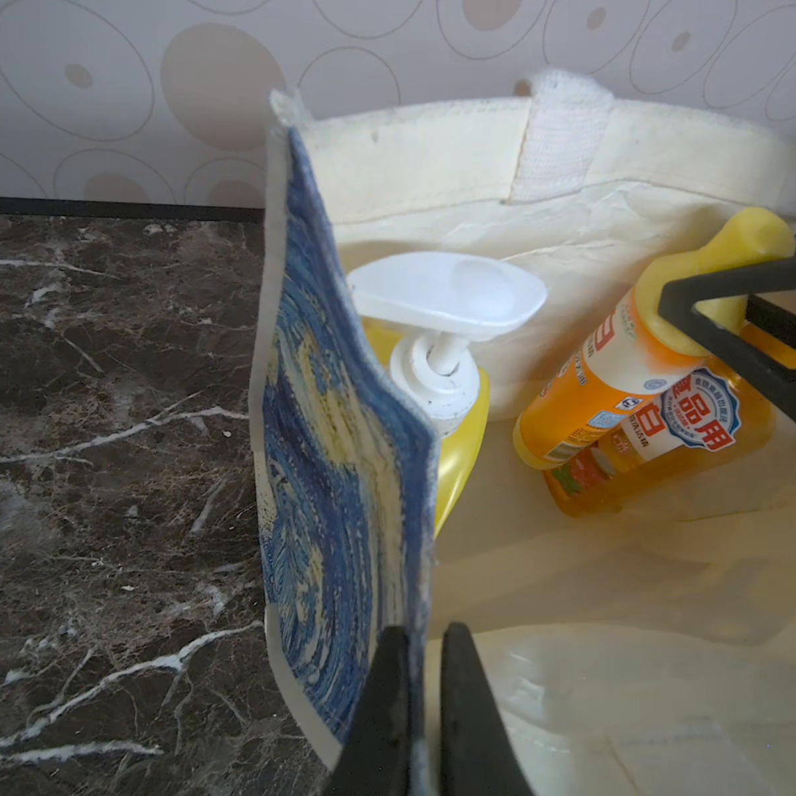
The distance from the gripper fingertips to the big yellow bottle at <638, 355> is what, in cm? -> From the fingertips, the distance to the big yellow bottle at <638, 355> comes to 19.1 cm.
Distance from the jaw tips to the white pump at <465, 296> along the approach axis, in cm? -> For the fingertips to be even with the white pump at <465, 296>, the arm must advance 5.6 cm.
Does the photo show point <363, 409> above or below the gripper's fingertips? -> In the photo, point <363, 409> is above the gripper's fingertips.
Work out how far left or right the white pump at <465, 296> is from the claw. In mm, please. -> The left/right displacement of the white pump at <465, 296> relative to the tool tip is 11 mm right.
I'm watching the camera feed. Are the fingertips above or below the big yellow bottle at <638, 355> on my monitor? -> In the image, the fingertips are below the big yellow bottle at <638, 355>.
